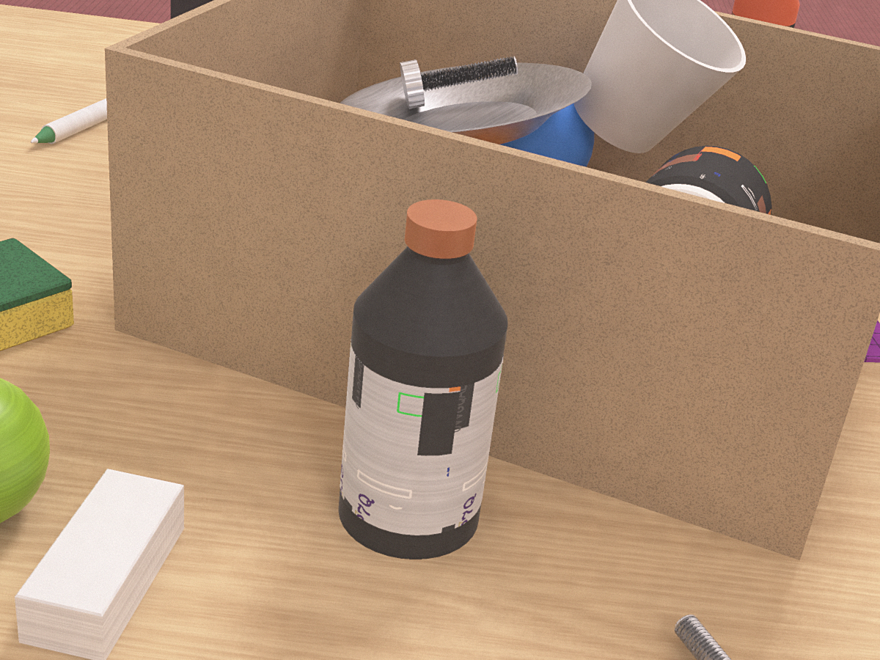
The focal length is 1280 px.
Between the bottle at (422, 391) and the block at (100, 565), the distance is six inches.
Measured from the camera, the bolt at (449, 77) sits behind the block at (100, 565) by ten inches.
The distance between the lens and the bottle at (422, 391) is twenty-two inches.
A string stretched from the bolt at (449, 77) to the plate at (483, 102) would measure one inch.
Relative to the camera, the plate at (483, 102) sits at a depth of thirty-one inches.
